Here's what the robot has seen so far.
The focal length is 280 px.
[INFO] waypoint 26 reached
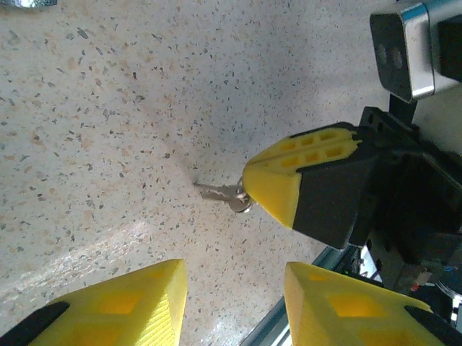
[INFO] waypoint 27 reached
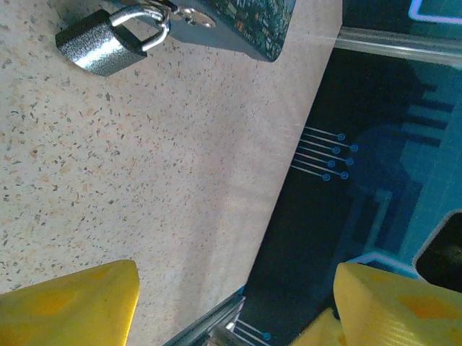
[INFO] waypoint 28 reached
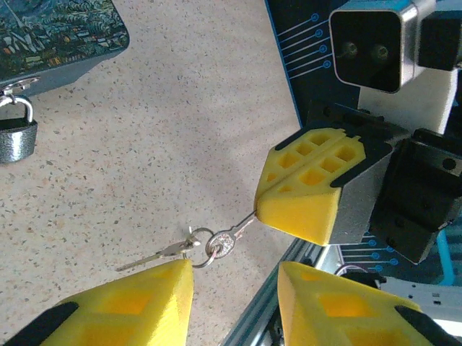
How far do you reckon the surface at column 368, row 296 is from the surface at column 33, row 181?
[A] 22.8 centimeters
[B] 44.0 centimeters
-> A
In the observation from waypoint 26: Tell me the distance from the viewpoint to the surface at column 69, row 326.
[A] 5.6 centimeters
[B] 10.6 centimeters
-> A
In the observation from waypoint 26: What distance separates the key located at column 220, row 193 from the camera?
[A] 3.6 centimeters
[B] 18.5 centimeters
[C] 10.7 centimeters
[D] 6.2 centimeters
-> B
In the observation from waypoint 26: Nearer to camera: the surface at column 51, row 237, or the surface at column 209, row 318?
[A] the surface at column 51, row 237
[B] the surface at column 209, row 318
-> A
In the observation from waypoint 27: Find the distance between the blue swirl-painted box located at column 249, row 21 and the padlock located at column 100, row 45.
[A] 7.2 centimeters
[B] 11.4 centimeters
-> A
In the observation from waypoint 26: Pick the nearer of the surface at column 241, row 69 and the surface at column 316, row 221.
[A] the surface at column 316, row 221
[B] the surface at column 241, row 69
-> A
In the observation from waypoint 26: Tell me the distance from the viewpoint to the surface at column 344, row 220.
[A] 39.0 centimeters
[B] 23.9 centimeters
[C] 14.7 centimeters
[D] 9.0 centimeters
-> C
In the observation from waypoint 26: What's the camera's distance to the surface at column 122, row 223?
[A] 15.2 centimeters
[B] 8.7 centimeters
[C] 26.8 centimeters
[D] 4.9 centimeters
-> A
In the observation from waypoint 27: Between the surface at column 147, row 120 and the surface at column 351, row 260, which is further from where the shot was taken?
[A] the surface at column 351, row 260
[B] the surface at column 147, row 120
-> A
